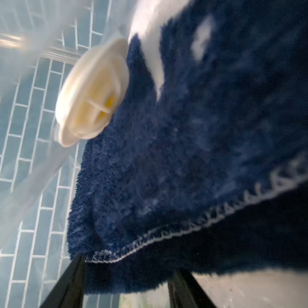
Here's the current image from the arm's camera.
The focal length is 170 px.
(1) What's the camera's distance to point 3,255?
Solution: Roughly 399 mm
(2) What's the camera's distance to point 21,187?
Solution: Roughly 440 mm
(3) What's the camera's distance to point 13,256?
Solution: Roughly 408 mm
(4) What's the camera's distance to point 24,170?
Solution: Roughly 449 mm
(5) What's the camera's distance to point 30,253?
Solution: Roughly 428 mm
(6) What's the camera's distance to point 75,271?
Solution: Roughly 71 mm
